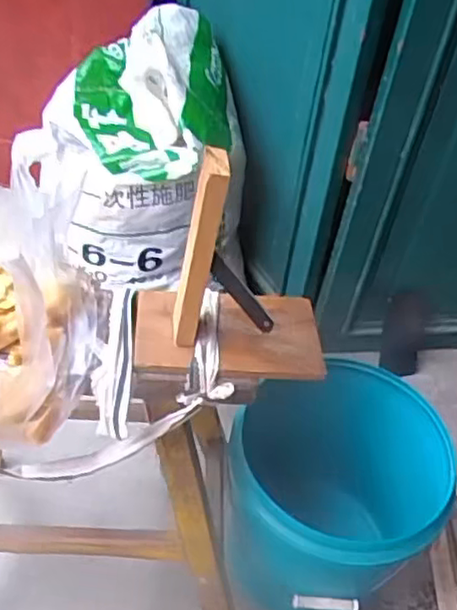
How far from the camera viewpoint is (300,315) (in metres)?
0.636

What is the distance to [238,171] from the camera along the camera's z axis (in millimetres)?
1074

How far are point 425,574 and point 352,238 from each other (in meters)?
0.513

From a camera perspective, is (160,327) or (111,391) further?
(160,327)

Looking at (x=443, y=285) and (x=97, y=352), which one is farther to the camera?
(x=443, y=285)

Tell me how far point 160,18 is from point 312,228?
396mm

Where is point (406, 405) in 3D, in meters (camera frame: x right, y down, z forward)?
(0.229, 0.129, 0.840)

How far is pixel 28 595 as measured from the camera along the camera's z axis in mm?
836

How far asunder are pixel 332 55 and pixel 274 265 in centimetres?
40.0

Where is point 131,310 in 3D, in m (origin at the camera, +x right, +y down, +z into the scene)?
(-0.092, 0.006, 0.621)

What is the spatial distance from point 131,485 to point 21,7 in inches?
38.44

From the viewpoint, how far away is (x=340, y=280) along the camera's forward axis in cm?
111.5

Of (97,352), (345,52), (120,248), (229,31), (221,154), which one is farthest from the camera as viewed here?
(229,31)

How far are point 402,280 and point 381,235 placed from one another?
10.9cm

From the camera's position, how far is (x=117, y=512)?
913 millimetres

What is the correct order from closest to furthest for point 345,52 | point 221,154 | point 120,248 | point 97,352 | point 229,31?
point 221,154, point 97,352, point 345,52, point 120,248, point 229,31

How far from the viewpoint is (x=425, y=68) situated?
0.896 metres

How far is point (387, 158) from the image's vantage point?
96.3 centimetres

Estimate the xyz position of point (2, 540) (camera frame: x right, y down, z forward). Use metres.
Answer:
(-0.243, 0.253, 0.686)

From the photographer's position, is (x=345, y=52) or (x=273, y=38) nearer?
(x=345, y=52)

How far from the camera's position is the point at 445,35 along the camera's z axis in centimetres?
86.7

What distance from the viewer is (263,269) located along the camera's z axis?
125.1 cm

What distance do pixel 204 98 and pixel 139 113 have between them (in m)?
0.137
